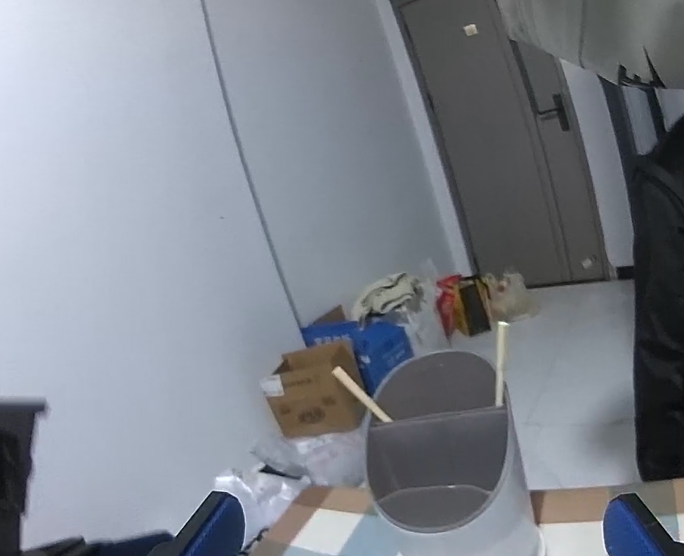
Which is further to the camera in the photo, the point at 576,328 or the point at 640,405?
the point at 576,328

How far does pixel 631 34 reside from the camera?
0.26m

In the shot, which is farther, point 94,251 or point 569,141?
point 569,141

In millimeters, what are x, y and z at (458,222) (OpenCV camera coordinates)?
(697, -351, 2587)

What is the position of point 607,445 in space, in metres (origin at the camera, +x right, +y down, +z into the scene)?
(0.671, 0.409, 0.888)

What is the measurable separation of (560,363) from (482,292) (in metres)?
0.62

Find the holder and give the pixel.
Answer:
(450,486)

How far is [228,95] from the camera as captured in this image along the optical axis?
145.5 cm

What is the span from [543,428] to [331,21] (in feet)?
7.01

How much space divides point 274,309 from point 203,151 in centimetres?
59.6

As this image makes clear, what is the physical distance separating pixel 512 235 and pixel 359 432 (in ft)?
5.67

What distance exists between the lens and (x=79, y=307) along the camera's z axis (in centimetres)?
96.5

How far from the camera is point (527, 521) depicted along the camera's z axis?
249mm

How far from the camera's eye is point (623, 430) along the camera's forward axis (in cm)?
91.3

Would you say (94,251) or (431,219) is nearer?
(94,251)

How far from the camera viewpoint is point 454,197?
2.56 metres

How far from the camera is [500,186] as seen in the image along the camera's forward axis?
7.856 ft

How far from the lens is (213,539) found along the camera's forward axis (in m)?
0.08
